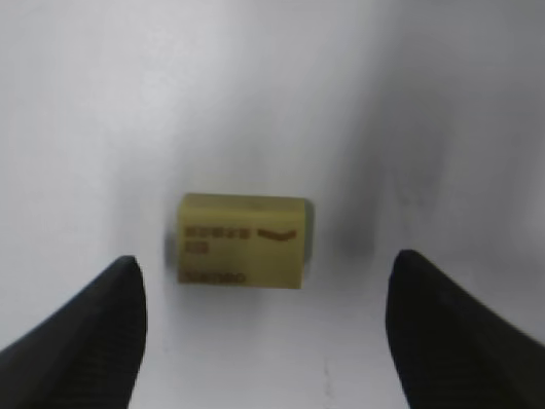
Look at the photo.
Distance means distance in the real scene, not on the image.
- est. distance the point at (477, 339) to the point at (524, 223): 6.0 centimeters
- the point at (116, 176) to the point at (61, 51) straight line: 3.1 centimeters
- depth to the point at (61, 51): 11.5 centimeters
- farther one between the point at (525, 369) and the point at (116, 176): the point at (116, 176)
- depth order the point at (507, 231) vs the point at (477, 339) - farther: the point at (507, 231)
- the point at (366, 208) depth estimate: 12.9 centimeters
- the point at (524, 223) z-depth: 13.0 centimeters
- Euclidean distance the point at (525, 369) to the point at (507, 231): 6.4 centimeters
